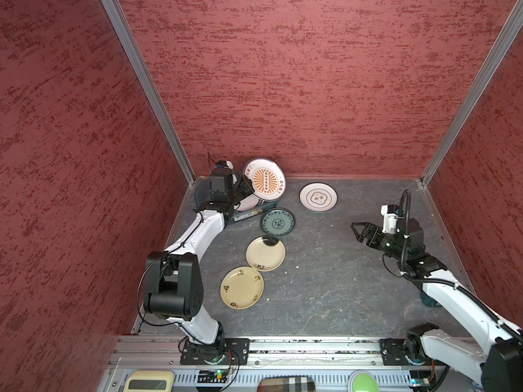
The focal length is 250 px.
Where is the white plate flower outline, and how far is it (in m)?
(314, 197), 1.164 m
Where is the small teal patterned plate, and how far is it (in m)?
(276, 221), 1.074 m
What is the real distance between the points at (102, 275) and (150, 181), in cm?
37.7
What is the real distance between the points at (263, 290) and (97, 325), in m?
0.474
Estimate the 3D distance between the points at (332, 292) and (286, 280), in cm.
17.0
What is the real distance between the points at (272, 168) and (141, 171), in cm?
47.6
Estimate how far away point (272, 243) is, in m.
0.997
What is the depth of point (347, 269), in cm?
93.9
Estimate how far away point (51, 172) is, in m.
0.562
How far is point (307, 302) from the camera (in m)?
0.855
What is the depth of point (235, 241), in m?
1.010
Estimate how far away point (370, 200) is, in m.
1.171
